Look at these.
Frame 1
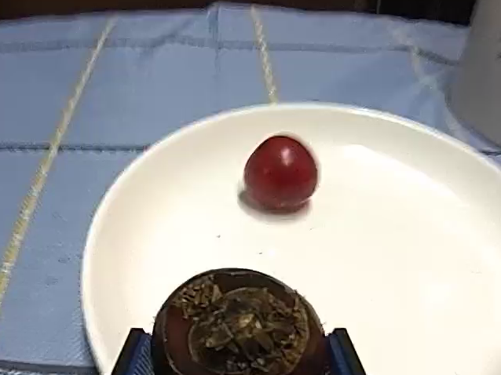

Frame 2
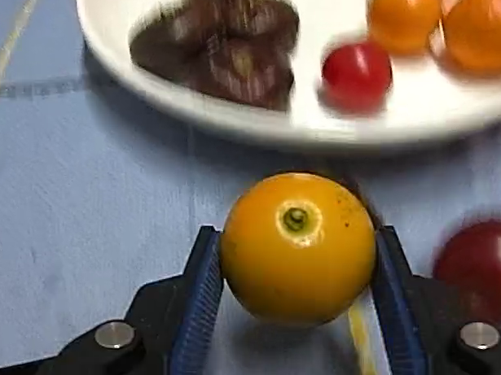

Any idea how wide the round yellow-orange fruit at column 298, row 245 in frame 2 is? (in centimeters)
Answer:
Something like 3.3cm.
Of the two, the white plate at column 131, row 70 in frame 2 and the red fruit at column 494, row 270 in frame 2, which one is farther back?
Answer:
The farther one is the white plate.
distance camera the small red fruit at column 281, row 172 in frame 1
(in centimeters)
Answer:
Approximately 25.1cm.
